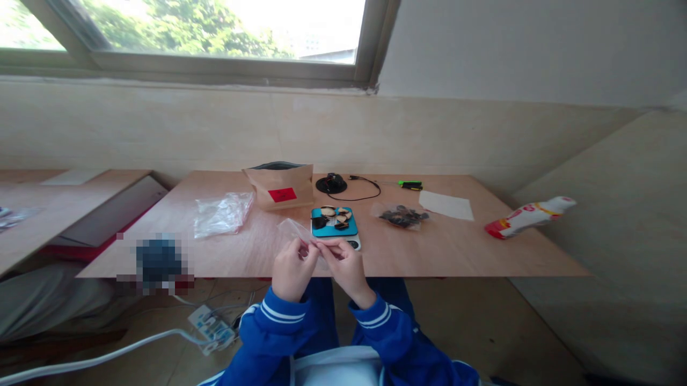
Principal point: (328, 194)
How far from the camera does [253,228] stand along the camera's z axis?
0.51 m

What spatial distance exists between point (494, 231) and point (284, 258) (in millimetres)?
597

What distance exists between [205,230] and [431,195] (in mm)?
763

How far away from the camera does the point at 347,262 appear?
0.915 ft

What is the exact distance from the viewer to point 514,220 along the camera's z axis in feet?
1.47

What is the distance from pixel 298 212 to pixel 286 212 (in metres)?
0.04

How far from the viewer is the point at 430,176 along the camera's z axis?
74.7 cm

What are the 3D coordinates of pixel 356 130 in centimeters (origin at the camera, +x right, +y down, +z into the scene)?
(9.7, -29.4, 59.3)

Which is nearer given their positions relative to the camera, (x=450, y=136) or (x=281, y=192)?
(x=281, y=192)

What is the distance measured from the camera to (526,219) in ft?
1.40

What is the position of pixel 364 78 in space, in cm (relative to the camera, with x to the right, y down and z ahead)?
(9.9, -42.3, 47.0)

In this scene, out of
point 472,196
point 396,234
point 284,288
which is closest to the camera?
point 284,288

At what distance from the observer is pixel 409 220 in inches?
19.89

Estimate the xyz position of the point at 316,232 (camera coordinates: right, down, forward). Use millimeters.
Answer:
(-32, 143, 477)

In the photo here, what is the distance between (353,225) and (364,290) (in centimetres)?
23.6

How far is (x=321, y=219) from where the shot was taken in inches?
19.20

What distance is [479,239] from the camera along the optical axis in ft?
1.67

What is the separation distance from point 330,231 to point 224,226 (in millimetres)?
305

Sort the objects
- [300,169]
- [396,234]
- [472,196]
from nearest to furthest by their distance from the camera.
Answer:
[300,169] → [396,234] → [472,196]

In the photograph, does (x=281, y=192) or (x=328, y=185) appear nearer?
(x=281, y=192)

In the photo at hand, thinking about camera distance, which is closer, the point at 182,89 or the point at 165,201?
the point at 182,89

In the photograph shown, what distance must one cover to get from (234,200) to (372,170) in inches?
21.99

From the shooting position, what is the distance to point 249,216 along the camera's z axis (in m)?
0.55
